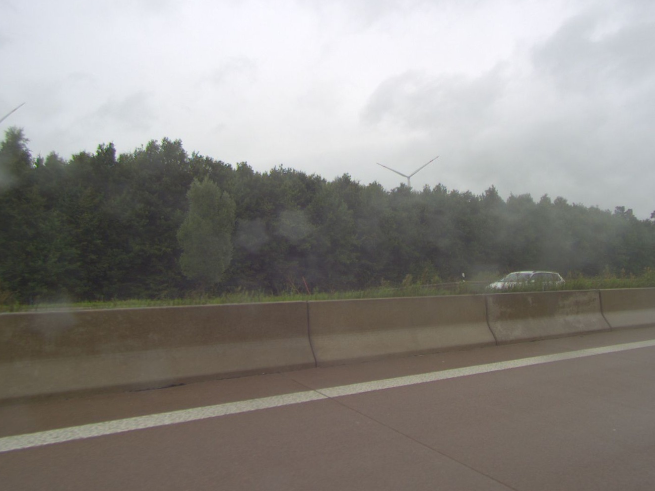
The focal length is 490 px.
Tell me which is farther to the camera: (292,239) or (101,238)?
(292,239)

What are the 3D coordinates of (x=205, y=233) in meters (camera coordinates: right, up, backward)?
(-9.30, 0.89, -36.64)

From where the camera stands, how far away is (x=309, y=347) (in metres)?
6.35

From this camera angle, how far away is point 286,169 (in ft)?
212

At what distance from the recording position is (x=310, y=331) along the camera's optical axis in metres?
6.44

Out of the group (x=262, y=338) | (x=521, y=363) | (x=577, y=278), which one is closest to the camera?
(x=262, y=338)

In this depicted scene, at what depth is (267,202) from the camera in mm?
57583

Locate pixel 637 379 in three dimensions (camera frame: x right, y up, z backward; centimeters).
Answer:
(364, -151, -588)

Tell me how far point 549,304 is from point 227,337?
258 inches

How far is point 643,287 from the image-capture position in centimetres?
1146

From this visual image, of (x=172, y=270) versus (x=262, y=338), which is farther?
(x=172, y=270)

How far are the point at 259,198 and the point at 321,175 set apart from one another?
662 inches

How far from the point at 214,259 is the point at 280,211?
21.5m

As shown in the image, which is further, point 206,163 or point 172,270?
point 206,163

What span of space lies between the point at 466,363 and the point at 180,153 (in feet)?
177

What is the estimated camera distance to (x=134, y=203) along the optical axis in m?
51.7

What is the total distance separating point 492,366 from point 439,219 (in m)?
69.8

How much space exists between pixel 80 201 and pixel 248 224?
18.0 metres

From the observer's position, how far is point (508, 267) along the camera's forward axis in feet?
35.3

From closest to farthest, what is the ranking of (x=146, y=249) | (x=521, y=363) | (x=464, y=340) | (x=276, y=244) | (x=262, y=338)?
(x=262, y=338) → (x=521, y=363) → (x=464, y=340) → (x=146, y=249) → (x=276, y=244)

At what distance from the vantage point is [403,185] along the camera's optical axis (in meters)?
79.9

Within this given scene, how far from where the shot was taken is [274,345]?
6105mm

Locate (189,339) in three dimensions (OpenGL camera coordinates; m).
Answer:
(-1.58, -1.03, -5.51)
